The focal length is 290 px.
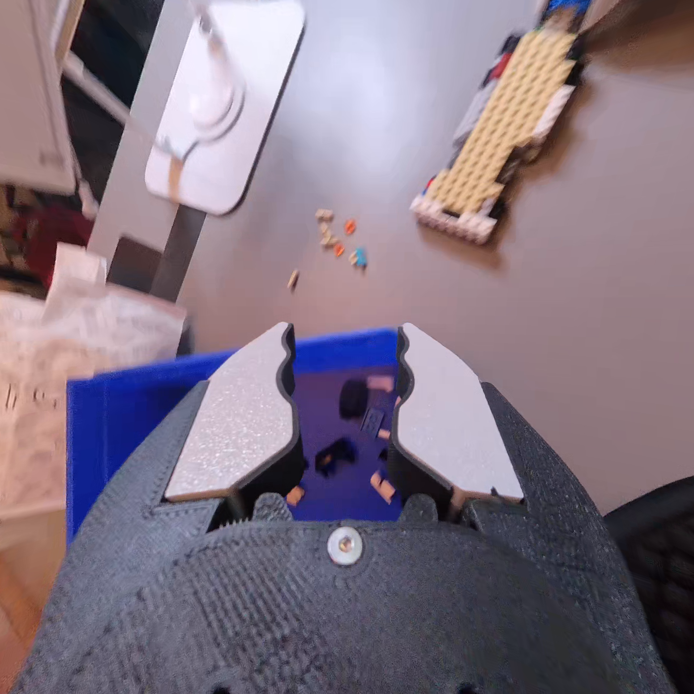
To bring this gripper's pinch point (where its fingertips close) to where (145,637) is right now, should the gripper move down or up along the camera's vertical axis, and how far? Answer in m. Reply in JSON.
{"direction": "down", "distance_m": 0.049}

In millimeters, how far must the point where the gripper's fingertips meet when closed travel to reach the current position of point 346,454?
154

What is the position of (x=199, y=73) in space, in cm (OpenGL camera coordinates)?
(-17.4, 32.3, -34.4)

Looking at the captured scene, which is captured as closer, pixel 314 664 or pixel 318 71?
pixel 314 664

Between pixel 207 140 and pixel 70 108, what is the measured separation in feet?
6.843

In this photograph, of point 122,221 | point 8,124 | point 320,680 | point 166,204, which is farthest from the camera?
point 122,221

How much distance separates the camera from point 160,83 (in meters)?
0.376

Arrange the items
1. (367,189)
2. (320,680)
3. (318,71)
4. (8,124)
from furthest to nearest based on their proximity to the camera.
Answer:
(318,71)
(367,189)
(8,124)
(320,680)

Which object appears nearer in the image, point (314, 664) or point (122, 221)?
point (314, 664)

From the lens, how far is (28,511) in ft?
0.919

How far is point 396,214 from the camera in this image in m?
0.259

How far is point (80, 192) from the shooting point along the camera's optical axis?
227 mm

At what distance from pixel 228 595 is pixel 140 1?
2.557 m

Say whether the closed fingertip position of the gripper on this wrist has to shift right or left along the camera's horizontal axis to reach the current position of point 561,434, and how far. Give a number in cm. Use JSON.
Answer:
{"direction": "right", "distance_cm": 15.3}

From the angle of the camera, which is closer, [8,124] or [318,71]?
[8,124]

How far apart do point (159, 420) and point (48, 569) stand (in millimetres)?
334

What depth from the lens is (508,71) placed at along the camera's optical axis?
21.2 centimetres

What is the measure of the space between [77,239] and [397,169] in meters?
1.892

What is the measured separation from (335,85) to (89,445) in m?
0.405

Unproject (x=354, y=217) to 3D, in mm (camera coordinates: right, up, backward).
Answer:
(7, 122, -273)

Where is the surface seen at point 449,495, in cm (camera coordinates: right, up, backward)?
(2.2, -3.2, -6.3)

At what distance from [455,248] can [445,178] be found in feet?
0.175

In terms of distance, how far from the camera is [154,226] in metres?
0.369

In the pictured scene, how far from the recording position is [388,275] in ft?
0.850

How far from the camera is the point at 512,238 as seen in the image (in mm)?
225

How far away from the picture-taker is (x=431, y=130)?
9.89 inches

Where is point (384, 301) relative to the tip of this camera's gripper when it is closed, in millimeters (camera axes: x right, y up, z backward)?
(33, 31, -115)
